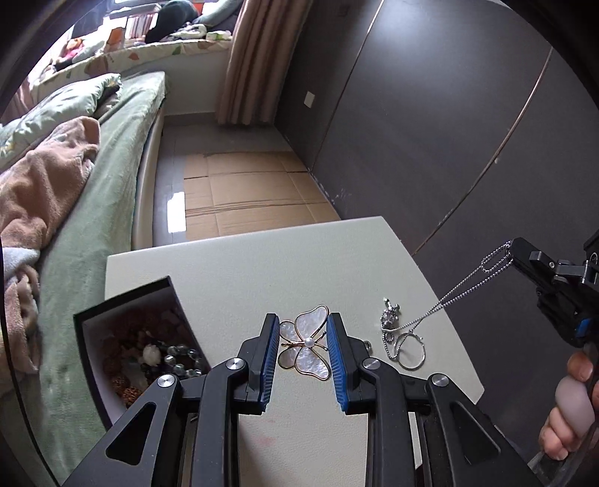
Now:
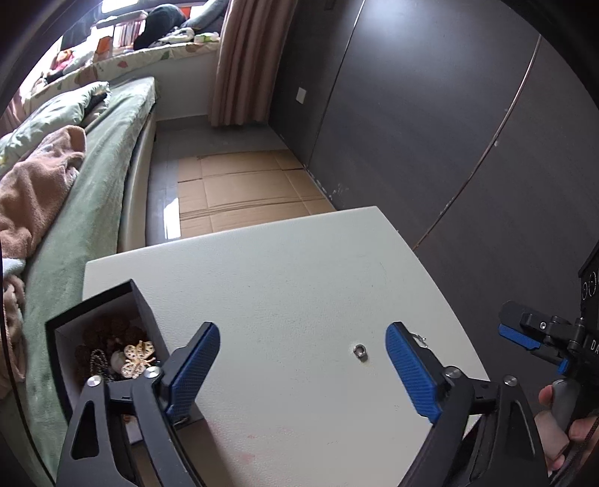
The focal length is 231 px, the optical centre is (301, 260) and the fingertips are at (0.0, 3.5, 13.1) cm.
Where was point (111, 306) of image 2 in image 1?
[144, 300]
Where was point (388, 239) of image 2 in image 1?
[392, 247]
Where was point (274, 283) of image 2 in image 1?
[291, 283]
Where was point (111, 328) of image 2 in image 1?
[143, 321]
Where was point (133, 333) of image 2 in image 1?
[165, 327]
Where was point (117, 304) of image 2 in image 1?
[151, 298]
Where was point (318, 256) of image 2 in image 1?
[329, 260]
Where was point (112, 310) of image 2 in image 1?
[144, 304]
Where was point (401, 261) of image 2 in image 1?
[403, 267]
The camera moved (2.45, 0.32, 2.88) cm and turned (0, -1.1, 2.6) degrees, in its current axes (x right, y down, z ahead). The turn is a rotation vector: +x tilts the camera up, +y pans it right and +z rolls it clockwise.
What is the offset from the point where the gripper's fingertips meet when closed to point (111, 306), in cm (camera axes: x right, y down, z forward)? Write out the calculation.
Match in image 1: (144, 300)
Lens distortion: too large to triangulate
Depth by eye: about 13.9 cm
Right of the camera: about -15.7 cm
Down from the camera: about 3.8 cm
From the fingertips = (right, down, depth) - fingertips = (-15.7, 3.8, 13.9) - (0.0, 3.5, 13.1) = (-15.7, 0.3, 0.8) cm
Between the fingers? no
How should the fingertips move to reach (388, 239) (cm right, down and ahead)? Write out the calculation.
Match in image 1: (392, 247)
Lens distortion: small
Without the rotation = (392, 247) rotated by (0, 1.1, -2.6) degrees = (396, 243)
Shift in x = 396 - 388 = 8 px, too small to triangulate
Depth by eye: about 32.7 cm
Right of the camera: about 13.1 cm
Down from the camera: about -3.2 cm
From the fingertips = (right, down, depth) - fingertips = (13.1, -3.2, 32.7) - (0.0, 3.5, 13.1) = (13.1, -6.7, 19.6) cm
Between the fingers? no
